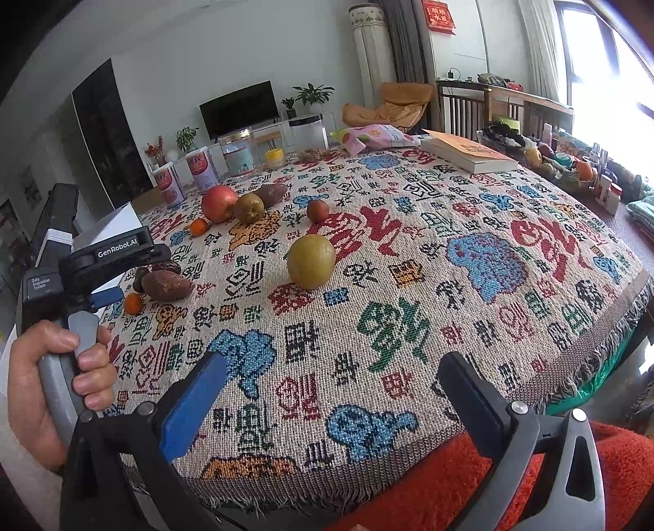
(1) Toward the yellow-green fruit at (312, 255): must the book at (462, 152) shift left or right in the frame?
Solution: left
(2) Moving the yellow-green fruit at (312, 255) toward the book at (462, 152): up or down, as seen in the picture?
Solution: up
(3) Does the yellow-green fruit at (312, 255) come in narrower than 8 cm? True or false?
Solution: true
